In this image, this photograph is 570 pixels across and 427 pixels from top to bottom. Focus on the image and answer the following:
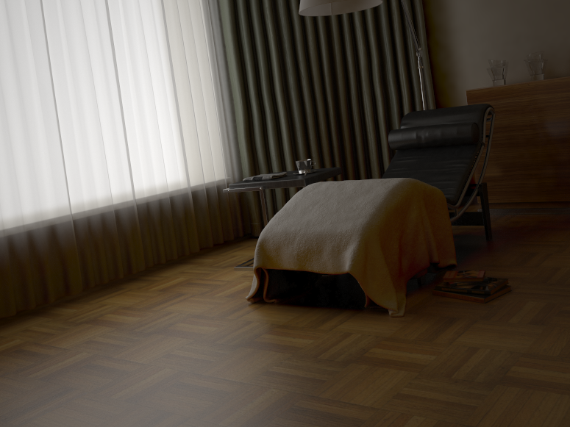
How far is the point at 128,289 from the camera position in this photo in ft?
12.7

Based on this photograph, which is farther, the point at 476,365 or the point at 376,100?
the point at 376,100

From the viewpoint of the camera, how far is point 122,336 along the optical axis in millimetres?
2989

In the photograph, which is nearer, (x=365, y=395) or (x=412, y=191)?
(x=365, y=395)

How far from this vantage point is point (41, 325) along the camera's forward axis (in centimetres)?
336

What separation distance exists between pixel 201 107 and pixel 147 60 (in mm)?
545

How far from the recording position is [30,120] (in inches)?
140

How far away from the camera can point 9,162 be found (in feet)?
11.3

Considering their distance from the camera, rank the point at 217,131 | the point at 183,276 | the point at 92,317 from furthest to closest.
the point at 217,131, the point at 183,276, the point at 92,317

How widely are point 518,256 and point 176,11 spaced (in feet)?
8.88

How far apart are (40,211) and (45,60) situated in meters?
0.83

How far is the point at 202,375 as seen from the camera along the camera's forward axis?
239 cm

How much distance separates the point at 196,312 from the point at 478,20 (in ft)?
10.2

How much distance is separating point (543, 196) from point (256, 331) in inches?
97.3

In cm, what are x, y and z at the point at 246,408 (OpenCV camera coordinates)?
(-12, 60, 208)

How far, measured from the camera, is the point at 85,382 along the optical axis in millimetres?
2495

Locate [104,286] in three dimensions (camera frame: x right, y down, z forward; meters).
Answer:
(-1.09, 0.44, 4.01)

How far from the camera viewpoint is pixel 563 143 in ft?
13.6

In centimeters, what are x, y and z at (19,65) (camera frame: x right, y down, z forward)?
(-142, -80, 350)

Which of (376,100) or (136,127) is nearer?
(136,127)

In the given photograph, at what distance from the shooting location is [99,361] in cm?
270

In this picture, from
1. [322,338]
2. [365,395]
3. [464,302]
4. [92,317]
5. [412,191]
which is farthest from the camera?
[92,317]

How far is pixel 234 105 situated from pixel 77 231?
155cm
